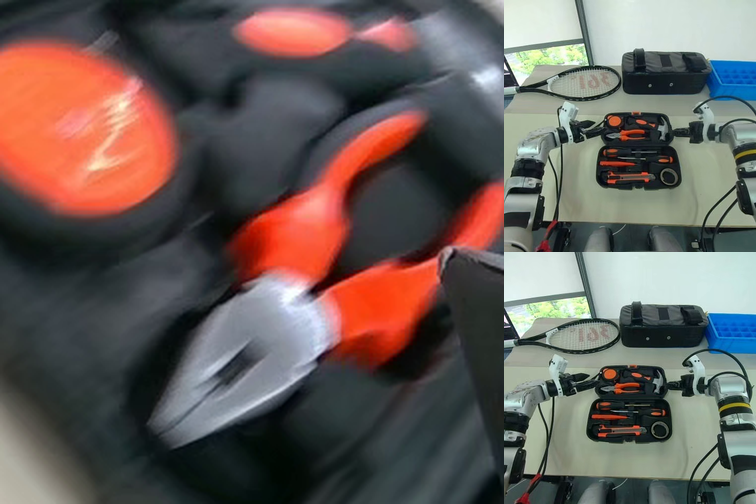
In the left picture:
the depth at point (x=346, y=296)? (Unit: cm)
Around 16.9 cm
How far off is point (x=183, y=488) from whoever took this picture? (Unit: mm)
Around 132 mm
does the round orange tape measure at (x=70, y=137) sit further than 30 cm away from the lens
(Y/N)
N
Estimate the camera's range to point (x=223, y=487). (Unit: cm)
Around 13.5 cm
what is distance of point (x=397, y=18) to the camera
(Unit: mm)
Around 260 mm
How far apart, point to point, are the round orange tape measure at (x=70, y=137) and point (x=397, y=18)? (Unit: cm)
Around 14.4 cm
